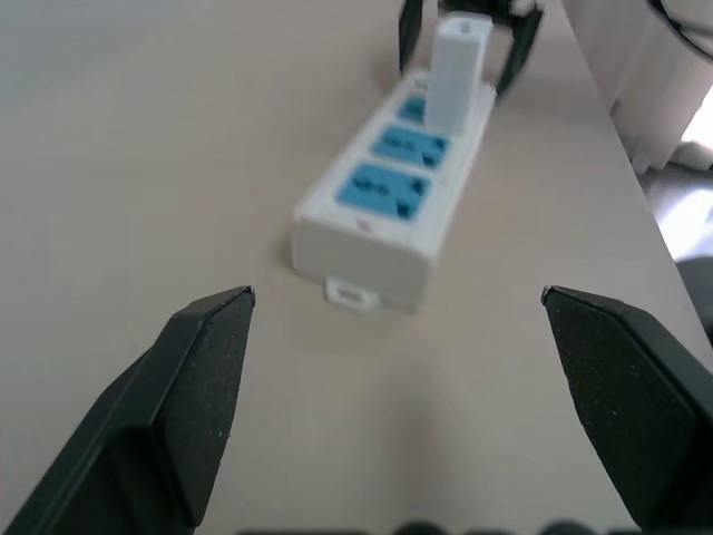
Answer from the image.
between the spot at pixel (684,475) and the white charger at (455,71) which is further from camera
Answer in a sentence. The white charger at (455,71) lies farther out.
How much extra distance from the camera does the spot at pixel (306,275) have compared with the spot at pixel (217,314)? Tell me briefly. 11.9 cm behind.
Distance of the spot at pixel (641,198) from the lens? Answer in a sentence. The depth is 26.2 cm.
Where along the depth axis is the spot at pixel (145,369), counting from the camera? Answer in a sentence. It's 6.5 cm away.
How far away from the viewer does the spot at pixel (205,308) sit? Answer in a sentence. The camera is 8.1 cm from the spot at pixel (205,308).
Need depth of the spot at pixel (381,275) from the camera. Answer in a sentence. It's roughly 18.0 cm from the lens.
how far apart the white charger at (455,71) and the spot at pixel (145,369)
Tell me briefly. Somewhere around 20.2 cm.
